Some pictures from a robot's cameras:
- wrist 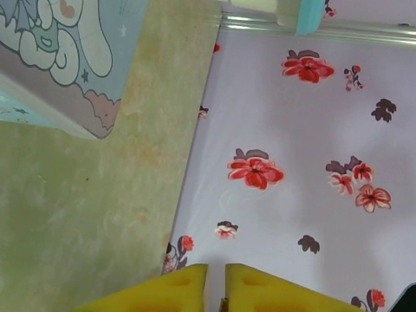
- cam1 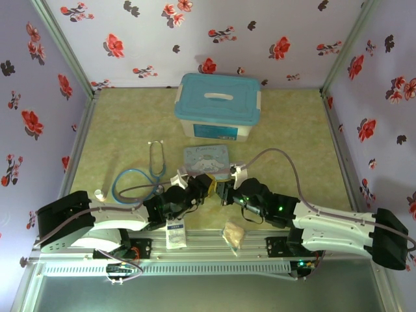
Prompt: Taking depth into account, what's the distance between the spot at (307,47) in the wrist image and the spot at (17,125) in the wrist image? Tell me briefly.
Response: It comes to 0.730 m.

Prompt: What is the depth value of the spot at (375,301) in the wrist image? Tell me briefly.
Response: Roughly 0.626 m from the viewpoint.

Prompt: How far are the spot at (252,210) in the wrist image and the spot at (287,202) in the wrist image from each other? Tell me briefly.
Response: 0.075 m or so.

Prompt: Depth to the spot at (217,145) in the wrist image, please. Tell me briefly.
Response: Somewhere near 0.757 m.

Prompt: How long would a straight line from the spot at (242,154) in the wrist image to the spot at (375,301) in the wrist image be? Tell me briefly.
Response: Approximately 0.382 m.

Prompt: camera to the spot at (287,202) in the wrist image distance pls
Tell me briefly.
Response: It's roughly 0.702 m from the lens.

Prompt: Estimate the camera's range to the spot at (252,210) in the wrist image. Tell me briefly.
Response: Depth: 0.705 m.

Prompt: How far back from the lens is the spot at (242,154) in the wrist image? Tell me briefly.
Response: Close to 0.744 m.

